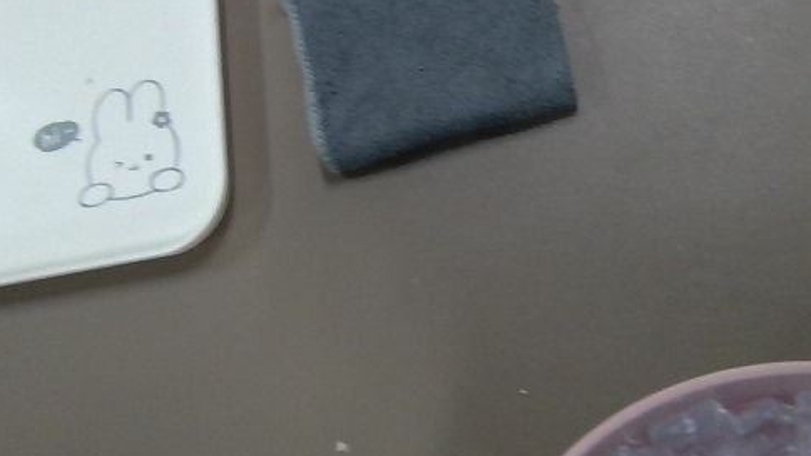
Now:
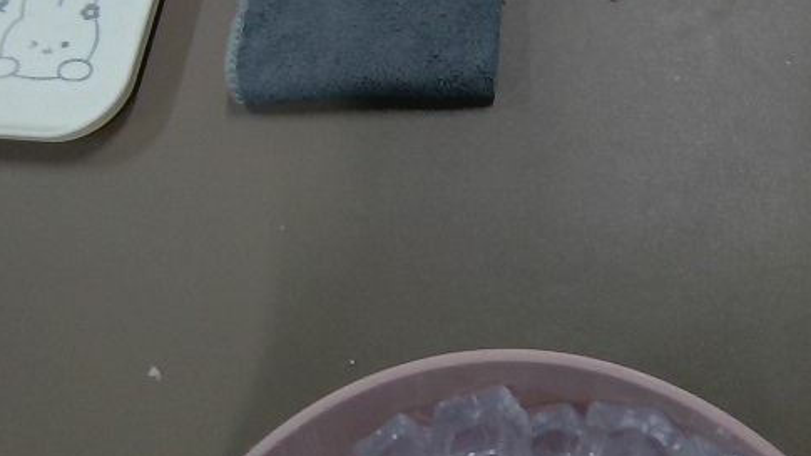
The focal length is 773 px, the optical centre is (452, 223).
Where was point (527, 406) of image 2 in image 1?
[731, 407]
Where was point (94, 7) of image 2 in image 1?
[163, 113]
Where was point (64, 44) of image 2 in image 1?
[147, 157]
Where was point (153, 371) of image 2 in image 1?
[339, 446]
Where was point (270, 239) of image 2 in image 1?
[405, 295]
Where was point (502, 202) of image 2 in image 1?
[616, 204]
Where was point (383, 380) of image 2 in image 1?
[610, 427]
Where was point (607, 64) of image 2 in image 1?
[678, 42]
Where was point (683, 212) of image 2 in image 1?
[794, 169]
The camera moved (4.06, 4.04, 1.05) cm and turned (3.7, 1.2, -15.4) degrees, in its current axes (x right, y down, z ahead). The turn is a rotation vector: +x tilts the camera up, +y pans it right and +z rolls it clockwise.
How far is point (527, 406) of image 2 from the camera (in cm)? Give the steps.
Match in image 1: (731, 407)
Lens distortion: small
Corrected for the turn = (731, 407) rotated by (-3.7, -1.2, 15.4) degrees = (652, 526)
Shift in x = 652 − 527 = 125 px
Pixels from centre = 652 − 452 = 200 px
Depth = (focal length × move right − pixels from centre × move ahead) ÷ shift = (773 × 4.06 − 200 × 1.05) ÷ 125 = (3138.38 − 210) ÷ 125 = 2928.38 ÷ 125 = 23.4 cm
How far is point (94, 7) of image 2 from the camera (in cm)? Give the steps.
Match in image 1: (163, 113)
Lens distortion: small
Corrected for the turn = (163, 113) rotated by (-3.7, -1.2, 15.4) degrees = (181, 88)
Shift in x = 181 − 94 = 87 px
Pixels from centre = 181 − 452 = -271 px
Depth = (focal length × move right − pixels from centre × move ahead) ÷ shift = (773 × 4.06 − (-271) × 1.05) ÷ 87 = (3138.38 − (-284.55)) ÷ 87 = 3422.93 ÷ 87 = 39.3 cm
